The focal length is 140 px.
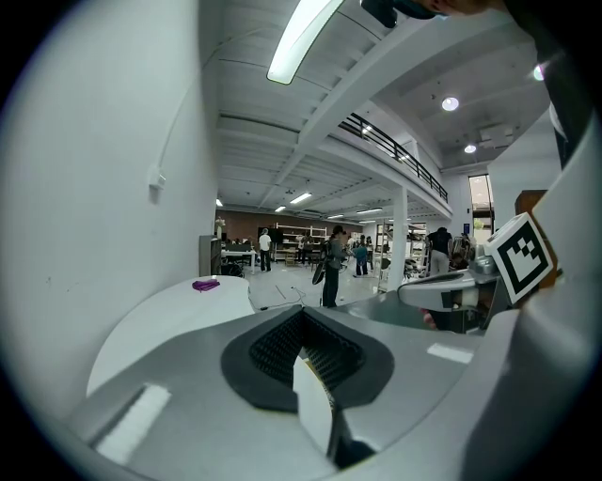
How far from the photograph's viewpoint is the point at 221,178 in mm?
3559

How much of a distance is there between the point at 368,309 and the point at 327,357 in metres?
2.775

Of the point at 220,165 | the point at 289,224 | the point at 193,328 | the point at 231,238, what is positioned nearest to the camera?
the point at 193,328

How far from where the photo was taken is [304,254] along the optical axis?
17.859 ft

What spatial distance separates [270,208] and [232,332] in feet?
18.087

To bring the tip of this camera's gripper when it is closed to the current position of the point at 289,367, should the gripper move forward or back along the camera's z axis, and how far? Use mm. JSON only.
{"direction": "back", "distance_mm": 27}

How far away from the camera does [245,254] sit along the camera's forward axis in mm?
4519

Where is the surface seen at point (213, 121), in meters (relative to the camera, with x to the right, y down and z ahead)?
(-0.991, -1.348, 1.223)

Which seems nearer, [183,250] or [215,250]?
[183,250]

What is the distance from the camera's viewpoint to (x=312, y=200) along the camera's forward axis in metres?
4.910

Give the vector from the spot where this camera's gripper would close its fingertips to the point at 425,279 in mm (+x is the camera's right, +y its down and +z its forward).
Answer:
(195, 14, 68)

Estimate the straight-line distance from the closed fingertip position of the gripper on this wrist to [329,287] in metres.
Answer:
2.686

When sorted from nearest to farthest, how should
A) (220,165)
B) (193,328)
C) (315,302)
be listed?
(193,328) < (220,165) < (315,302)

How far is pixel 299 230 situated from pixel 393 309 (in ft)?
14.131

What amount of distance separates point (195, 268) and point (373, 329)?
1737mm

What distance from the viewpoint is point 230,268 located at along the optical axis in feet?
6.531

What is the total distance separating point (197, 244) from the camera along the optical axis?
1.398 metres

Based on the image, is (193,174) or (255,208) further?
(255,208)

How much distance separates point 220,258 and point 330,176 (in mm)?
3089

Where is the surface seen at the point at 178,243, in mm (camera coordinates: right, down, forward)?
(-925, 48, 902)

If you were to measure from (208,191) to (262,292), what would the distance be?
2525mm

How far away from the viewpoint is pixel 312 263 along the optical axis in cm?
539.3

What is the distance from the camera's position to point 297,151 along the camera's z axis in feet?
6.642

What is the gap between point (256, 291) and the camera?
325.6 cm

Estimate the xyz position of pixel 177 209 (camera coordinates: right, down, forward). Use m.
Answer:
(-0.885, -0.209, 0.843)

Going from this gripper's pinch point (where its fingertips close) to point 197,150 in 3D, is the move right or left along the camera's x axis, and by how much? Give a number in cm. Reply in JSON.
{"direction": "left", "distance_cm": 94.0}

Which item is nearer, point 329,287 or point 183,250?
point 183,250
